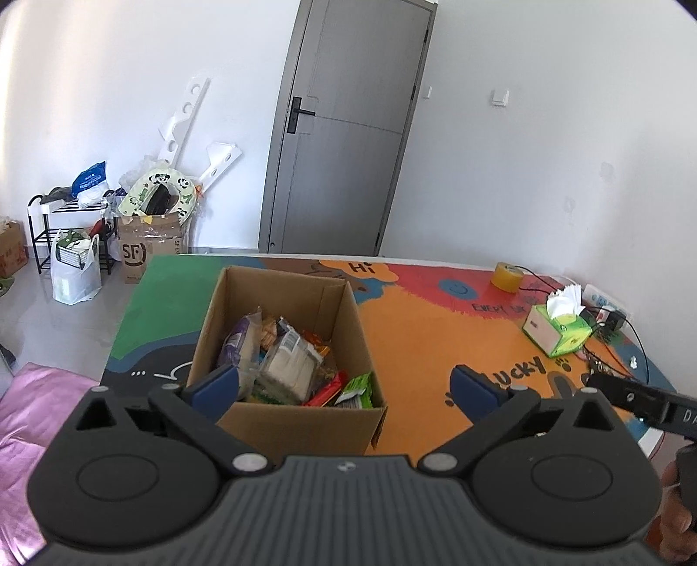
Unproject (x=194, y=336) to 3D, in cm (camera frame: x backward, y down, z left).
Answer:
(-38.8, 5.9, 19.6)

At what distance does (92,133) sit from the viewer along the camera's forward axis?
1.287 meters

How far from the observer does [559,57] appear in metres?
0.777

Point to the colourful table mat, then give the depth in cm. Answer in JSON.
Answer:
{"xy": [427, 340], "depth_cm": 49.0}

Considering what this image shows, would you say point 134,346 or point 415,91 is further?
point 415,91

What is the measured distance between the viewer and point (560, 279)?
35.84 inches

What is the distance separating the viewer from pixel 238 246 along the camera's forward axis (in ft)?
6.527

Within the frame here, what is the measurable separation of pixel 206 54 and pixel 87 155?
91.6cm

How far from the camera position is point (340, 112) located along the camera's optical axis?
1739 millimetres

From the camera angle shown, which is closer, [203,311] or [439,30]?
[203,311]

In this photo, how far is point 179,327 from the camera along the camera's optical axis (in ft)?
1.295

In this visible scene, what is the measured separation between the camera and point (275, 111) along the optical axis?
1.622 meters

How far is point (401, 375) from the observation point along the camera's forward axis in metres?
0.408

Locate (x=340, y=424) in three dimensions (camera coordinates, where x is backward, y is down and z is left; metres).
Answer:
(-0.226, 0.099, 0.004)

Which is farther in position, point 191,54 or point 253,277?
point 191,54

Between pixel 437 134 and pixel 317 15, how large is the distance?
101.6 centimetres

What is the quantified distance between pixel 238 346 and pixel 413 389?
0.220 metres

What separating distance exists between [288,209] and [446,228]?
3.207ft

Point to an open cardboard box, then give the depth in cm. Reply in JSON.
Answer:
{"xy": [288, 422], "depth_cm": 21.9}
